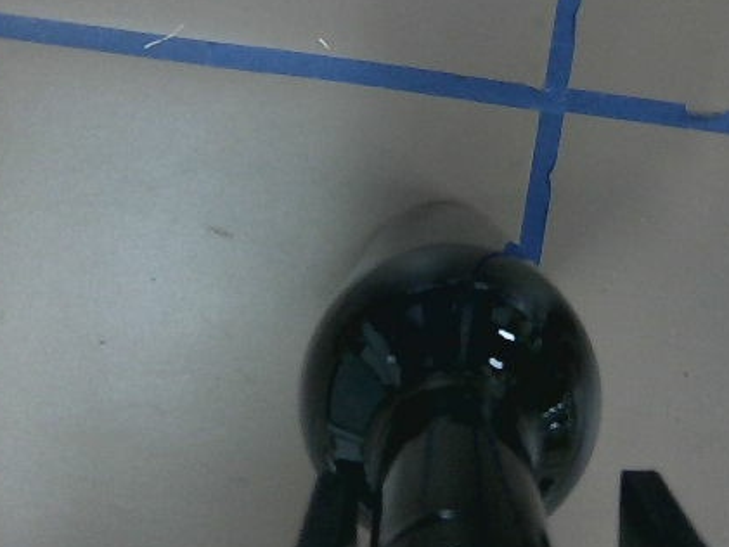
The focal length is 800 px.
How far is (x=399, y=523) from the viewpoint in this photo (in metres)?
0.13

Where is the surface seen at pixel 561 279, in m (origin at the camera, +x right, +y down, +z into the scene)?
(0.084, 0.003, 0.336)

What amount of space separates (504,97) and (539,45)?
0.083 ft

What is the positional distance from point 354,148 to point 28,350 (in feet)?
0.54

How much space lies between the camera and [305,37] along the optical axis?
0.33 meters

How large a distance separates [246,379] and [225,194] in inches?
3.18

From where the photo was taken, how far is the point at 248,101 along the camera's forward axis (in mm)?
333

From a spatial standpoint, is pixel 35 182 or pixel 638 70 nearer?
pixel 638 70

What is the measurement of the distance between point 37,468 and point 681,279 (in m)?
0.29

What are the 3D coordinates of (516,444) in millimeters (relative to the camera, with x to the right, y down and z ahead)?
(29, 32, 153)

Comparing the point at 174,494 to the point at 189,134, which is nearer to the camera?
the point at 189,134

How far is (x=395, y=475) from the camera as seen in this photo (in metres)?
0.14

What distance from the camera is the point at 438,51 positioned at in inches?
12.70

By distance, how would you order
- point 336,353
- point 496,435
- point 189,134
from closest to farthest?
1. point 496,435
2. point 336,353
3. point 189,134

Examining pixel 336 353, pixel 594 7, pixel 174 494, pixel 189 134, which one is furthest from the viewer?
pixel 174 494

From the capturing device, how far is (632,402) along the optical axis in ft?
1.13

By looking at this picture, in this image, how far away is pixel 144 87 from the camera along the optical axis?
0.34 meters

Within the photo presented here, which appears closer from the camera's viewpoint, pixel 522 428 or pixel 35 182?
pixel 522 428

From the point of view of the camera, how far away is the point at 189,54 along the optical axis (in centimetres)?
33.0

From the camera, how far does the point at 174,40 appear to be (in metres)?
0.33

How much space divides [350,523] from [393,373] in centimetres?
4.5

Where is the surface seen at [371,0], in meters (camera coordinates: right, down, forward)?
(0.003, -0.111, 0.321)

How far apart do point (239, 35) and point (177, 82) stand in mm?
32
